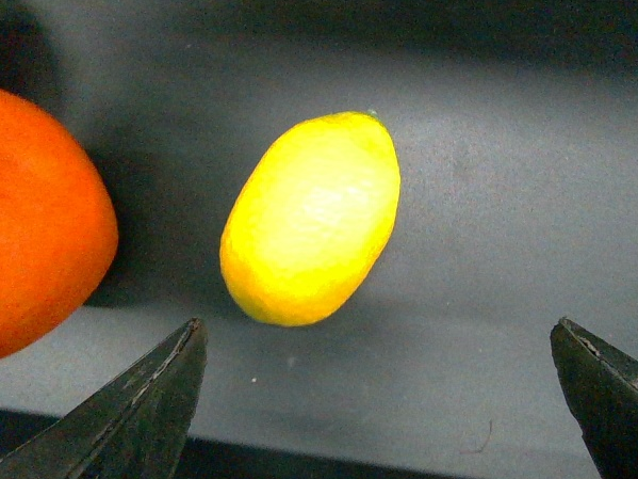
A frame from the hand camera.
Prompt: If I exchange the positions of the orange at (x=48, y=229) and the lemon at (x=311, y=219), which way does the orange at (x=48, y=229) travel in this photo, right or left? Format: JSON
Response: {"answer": "right"}

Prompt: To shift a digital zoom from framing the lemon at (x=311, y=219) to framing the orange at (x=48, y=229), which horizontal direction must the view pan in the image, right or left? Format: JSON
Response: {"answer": "left"}

